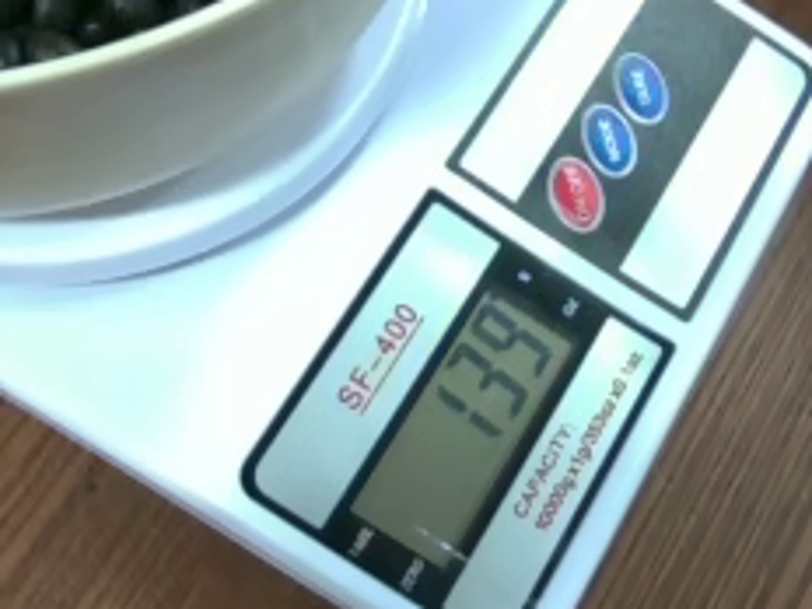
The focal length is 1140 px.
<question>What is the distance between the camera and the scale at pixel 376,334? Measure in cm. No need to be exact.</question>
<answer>approximately 21 centimeters</answer>
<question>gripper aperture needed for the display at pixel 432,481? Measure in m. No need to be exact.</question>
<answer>approximately 0.02 meters</answer>
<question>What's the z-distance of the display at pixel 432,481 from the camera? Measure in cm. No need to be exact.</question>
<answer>approximately 20 centimeters</answer>
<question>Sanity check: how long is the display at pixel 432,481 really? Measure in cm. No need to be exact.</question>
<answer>approximately 5 centimeters</answer>
